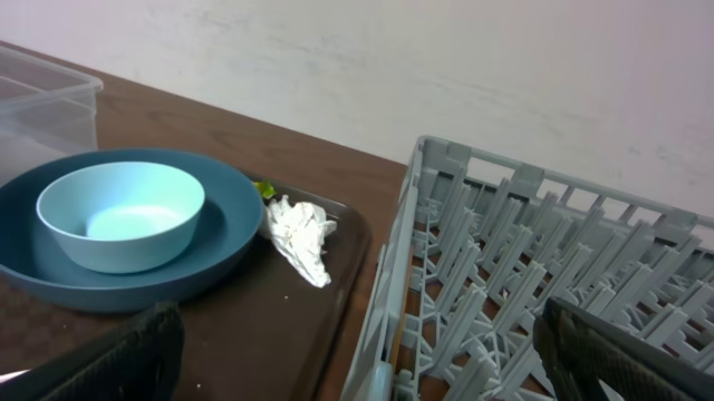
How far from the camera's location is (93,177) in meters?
0.323

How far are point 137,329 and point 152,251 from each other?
0.227 m

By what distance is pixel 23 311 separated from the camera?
9.83 inches

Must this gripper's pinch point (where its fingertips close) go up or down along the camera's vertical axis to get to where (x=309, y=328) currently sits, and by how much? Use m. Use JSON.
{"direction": "down", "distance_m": 0.069}

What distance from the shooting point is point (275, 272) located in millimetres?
335

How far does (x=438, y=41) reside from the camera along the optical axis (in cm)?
52.6

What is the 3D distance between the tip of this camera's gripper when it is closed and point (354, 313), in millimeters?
232

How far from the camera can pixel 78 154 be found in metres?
0.332

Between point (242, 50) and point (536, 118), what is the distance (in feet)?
1.575

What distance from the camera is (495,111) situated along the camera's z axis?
0.550m

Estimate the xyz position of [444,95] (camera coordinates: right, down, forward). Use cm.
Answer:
(14.0, -15.9, 55.7)

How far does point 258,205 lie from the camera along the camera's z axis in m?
0.338

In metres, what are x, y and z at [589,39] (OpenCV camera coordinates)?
(0.316, -0.214, 0.481)

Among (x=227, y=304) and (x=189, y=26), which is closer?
(x=227, y=304)

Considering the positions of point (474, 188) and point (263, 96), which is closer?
point (474, 188)

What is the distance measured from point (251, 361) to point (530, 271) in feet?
0.747

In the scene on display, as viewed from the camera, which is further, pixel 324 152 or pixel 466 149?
pixel 324 152

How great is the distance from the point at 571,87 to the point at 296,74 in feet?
1.368

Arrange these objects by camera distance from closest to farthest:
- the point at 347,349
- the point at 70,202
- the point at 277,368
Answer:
the point at 277,368
the point at 347,349
the point at 70,202

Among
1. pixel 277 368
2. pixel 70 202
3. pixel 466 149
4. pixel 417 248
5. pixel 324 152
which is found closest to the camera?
pixel 277 368

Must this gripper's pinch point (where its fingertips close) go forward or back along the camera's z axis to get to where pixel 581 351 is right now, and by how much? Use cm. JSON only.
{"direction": "back", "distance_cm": 1.8}

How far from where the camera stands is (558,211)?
0.459 m

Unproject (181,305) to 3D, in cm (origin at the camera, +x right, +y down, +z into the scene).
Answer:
(-13.5, 8.4, 28.1)

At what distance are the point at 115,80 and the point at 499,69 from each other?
66.1 cm

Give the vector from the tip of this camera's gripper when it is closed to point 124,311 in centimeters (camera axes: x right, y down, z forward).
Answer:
(-15.7, 4.2, 15.1)

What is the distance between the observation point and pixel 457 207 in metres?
0.476

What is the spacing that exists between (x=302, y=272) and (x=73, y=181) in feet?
0.698
